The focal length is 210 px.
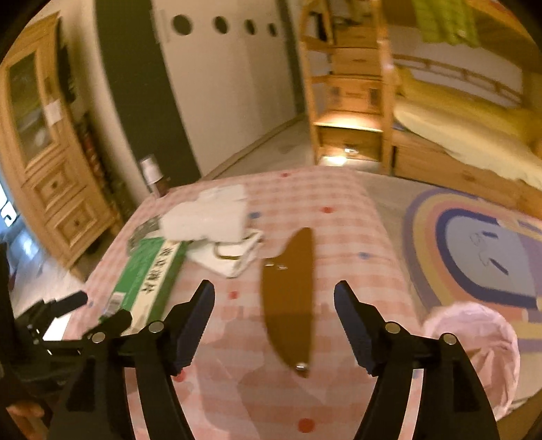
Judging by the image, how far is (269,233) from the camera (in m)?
0.27

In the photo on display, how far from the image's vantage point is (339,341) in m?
0.15

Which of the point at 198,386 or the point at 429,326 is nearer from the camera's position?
the point at 198,386

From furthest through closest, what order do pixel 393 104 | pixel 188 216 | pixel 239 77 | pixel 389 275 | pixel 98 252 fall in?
1. pixel 239 77
2. pixel 98 252
3. pixel 393 104
4. pixel 188 216
5. pixel 389 275

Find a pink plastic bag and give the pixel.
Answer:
[480, 344]

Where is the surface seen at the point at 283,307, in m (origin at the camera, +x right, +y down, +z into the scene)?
(0.011, 0.076, 0.175)

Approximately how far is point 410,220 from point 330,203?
2.383 feet

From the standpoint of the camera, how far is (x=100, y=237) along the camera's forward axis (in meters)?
1.12

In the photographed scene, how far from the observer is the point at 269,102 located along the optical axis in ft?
5.82

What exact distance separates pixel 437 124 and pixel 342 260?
1.09m

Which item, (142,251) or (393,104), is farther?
(393,104)

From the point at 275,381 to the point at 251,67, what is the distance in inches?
74.65

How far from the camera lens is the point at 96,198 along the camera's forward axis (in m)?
0.87

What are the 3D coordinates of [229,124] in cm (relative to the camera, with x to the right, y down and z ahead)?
(-30.1, -69.3, 141.6)

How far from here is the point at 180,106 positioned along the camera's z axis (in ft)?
3.40

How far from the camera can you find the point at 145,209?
1.283 feet

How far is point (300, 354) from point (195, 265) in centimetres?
16.1

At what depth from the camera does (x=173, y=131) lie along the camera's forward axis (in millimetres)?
1050

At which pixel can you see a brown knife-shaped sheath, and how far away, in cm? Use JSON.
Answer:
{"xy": [288, 297], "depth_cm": 17.9}
